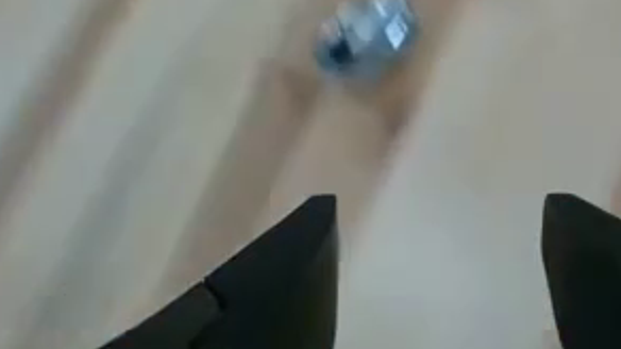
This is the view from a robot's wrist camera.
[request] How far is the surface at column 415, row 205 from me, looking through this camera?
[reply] 28.6 centimeters
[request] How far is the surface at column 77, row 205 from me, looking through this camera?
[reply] 34.9 centimeters
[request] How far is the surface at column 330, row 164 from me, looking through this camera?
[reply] 30.5 centimeters
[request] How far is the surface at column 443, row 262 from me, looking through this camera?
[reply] 27.5 centimeters
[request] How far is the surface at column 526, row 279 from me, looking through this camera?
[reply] 26.1 centimeters
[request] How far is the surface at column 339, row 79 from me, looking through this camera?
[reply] 31.6 centimeters
